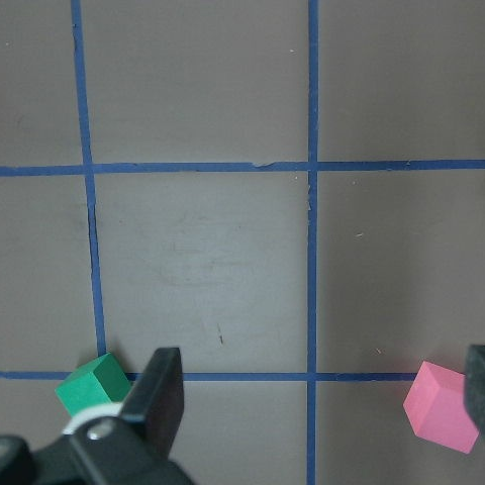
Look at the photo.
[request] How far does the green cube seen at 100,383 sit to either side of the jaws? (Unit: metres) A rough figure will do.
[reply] left 0.21
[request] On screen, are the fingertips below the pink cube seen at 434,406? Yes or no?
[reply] no
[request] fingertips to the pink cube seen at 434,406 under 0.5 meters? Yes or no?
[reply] yes
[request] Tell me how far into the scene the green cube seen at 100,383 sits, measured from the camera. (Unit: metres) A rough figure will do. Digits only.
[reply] 0.48
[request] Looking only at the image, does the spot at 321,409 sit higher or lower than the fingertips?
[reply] lower
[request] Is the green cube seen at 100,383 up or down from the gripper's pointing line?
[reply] down
